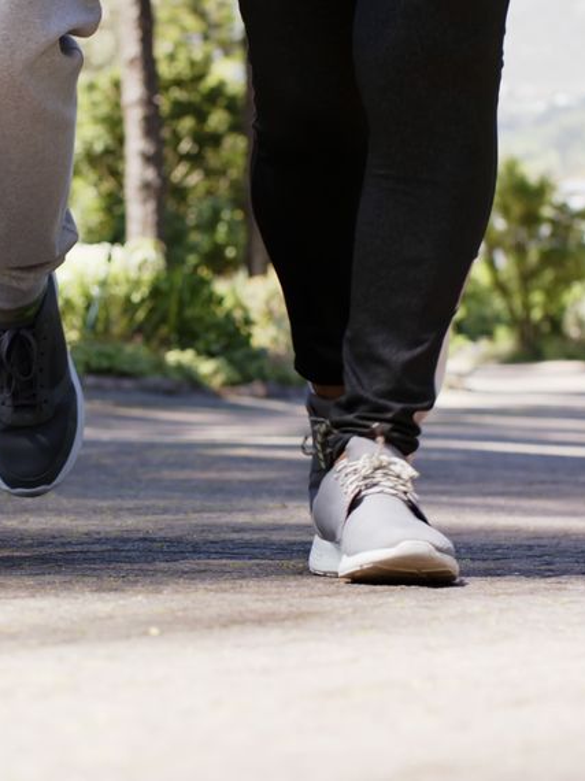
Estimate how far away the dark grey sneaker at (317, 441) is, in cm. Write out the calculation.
Edges: (307, 394), (316, 493)
Real size across the line of sight ≈ 16.3 cm
Size in pixels = √((316 - 307)² + (493 - 394)²) = 99 px
Focal length ≈ 1800 px
Depth = focal length × real size / size in pixels = 1800 × 16.3 / 99 = 296.4 cm
